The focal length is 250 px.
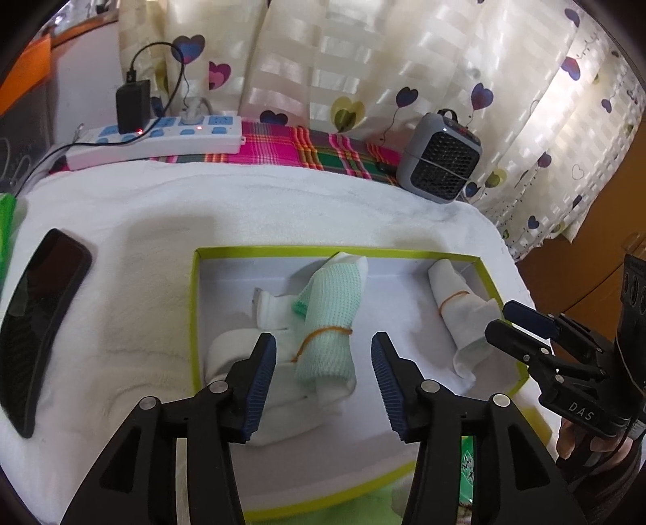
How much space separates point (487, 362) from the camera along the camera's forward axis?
200 mm

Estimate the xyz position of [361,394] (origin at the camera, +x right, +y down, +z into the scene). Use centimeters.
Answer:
(2.6, 8.0, 15.0)

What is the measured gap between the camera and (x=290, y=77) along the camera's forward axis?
27.4 centimetres

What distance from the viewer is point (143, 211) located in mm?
170

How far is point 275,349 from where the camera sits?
112 mm

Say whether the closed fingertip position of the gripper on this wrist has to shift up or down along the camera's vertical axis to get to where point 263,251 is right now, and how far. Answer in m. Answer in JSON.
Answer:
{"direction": "up", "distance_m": 0.049}

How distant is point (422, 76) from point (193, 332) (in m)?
0.448

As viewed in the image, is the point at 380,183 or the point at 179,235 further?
the point at 380,183

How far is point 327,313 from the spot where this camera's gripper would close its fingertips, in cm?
1.5

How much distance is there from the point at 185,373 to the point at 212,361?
2.4 centimetres

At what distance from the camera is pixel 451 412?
0.200 feet

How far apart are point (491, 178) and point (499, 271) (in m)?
0.365

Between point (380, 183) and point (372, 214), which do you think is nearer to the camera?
point (372, 214)

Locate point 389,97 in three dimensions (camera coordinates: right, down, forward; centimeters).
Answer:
(11.0, -28.8, 31.9)

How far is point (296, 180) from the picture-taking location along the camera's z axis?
26.3cm

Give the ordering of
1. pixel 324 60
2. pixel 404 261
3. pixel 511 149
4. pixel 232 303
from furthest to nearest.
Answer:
pixel 511 149, pixel 324 60, pixel 404 261, pixel 232 303

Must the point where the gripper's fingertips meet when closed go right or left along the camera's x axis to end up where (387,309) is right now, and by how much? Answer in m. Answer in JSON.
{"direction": "right", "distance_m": 0.054}

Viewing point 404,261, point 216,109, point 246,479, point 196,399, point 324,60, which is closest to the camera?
point 196,399

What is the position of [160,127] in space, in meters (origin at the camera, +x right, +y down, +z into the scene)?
(-0.206, -0.187, 0.226)

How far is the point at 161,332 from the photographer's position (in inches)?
5.16

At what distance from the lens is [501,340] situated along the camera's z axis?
0.136 meters

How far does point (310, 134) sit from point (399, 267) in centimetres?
28.4

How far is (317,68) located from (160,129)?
0.774 ft

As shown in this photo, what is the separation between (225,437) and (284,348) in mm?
82

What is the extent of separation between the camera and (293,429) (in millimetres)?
123

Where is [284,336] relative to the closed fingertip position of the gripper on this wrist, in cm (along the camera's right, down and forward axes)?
(-2.3, 0.4, 1.9)

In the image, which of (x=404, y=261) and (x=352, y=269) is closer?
(x=352, y=269)
